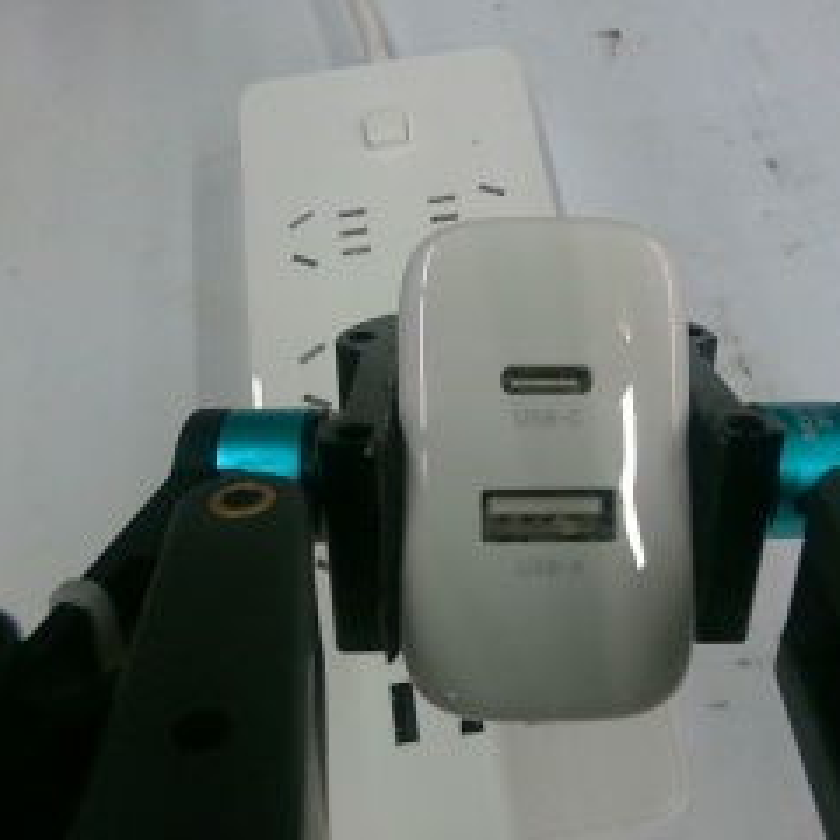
Operator: To touch the strip, would the camera have to travel farther than the white charger is from it?
Robot: yes
Operator: If the image is cropped to the columns between its left edge and the strip's center, is the white charger's center inside the crop?
Robot: no
Operator: Suppose a cable pulls the white charger and the strip toward the lens at the same speed. Does the strip arrive first?
Robot: no
Operator: In the camera image, which one lacks the other on its left side: the strip or the white charger?
Robot: the strip
